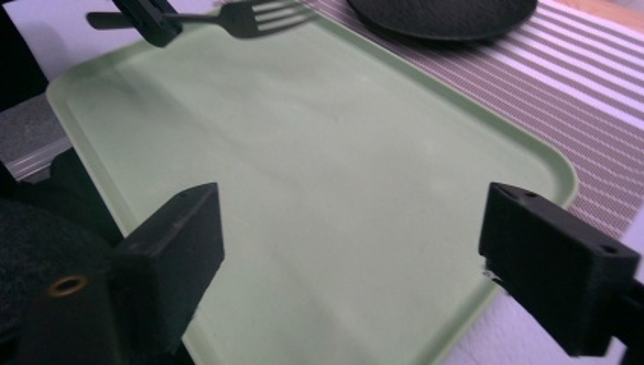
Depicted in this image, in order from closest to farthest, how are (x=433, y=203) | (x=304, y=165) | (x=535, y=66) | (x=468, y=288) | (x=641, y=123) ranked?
(x=468, y=288)
(x=433, y=203)
(x=304, y=165)
(x=641, y=123)
(x=535, y=66)

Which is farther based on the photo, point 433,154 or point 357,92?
point 357,92

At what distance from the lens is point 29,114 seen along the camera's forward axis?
1202 millimetres

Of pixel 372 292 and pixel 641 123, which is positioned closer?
pixel 372 292

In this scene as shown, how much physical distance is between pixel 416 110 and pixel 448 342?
7.18 inches

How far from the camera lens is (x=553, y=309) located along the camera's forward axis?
74mm

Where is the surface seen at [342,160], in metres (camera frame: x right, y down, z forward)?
(0.016, -0.016, 0.251)

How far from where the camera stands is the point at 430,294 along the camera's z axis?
0.19 metres

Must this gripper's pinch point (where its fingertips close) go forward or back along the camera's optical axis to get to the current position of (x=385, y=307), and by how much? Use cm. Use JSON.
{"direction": "forward", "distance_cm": 7.6}

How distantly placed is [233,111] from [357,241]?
15.8cm

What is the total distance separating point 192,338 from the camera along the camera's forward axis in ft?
0.58

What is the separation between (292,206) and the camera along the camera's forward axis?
0.23 metres

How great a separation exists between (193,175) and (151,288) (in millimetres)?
194

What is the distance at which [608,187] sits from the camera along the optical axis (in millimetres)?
234

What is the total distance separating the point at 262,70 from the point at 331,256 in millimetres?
200

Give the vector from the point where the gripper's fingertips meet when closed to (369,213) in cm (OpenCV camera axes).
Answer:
(2.4, 1.5, 11.2)

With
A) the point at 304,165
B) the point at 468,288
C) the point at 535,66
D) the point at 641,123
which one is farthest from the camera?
the point at 535,66

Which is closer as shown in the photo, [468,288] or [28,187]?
[468,288]

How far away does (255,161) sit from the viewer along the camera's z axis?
25.3 centimetres

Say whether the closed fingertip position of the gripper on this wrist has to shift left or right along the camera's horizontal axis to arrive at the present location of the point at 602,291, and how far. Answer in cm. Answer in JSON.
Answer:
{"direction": "right", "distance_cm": 4.7}

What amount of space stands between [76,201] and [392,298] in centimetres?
30.6

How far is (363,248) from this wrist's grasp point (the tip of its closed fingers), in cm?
10.5

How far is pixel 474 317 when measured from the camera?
0.17m

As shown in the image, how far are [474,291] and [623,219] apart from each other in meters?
0.12

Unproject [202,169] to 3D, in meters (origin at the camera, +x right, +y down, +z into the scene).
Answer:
(-0.090, -0.009, 0.249)

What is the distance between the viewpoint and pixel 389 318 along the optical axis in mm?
185

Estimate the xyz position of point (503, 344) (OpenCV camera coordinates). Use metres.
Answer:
(0.100, 0.089, 0.179)
